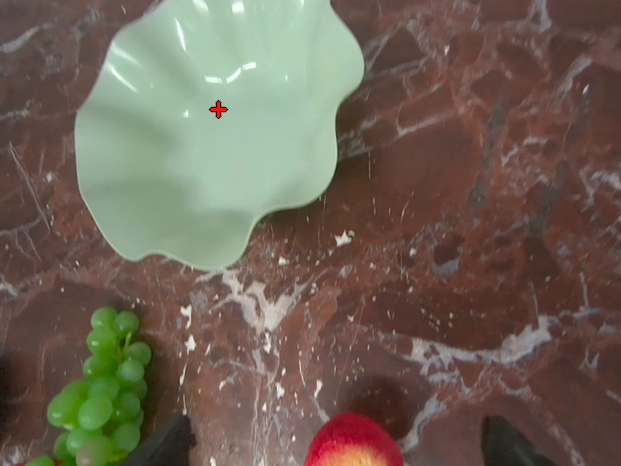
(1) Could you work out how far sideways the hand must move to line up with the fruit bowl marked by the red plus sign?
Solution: 100 mm to the left
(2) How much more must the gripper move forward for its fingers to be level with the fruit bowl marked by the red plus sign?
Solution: 263 mm
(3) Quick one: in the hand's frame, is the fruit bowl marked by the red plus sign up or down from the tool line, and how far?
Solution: 48 mm up
